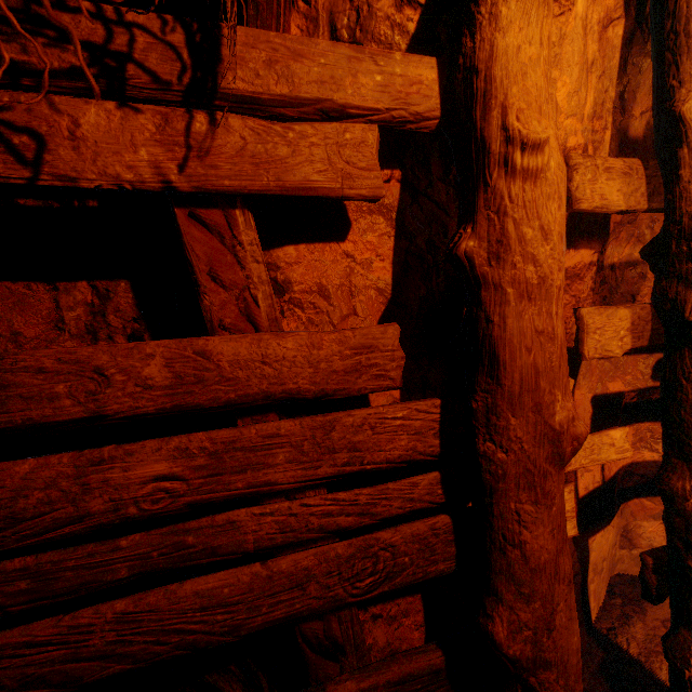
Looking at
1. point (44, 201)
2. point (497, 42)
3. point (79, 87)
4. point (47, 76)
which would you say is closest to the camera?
point (47, 76)

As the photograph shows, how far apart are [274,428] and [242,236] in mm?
674

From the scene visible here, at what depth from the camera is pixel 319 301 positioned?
4.73 ft

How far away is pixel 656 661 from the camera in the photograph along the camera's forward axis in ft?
7.18

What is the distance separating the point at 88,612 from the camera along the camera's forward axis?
1055mm

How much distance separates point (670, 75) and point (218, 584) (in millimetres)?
2764

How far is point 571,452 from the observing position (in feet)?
3.88

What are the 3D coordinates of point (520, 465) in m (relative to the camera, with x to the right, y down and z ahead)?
(0.60, 0.41, 1.19)

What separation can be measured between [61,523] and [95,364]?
0.48 metres

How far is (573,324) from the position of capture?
6.97 ft

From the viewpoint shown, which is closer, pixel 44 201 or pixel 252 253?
pixel 252 253

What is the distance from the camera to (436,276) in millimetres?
1652

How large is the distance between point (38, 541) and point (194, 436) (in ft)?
1.64

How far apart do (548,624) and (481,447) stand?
65 cm

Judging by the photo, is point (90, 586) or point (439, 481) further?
point (439, 481)

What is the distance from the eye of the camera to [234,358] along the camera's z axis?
1.12m

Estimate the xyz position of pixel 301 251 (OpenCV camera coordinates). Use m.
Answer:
(-0.19, -0.39, 1.43)

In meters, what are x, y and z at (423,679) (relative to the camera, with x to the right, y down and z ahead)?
(0.31, 1.32, 1.37)

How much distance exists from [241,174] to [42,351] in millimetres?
784

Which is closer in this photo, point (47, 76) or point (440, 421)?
point (47, 76)

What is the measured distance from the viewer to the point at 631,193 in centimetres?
167

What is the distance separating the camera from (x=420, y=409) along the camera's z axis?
1.34 meters

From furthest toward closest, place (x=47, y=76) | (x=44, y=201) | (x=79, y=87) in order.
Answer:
(x=44, y=201) → (x=79, y=87) → (x=47, y=76)
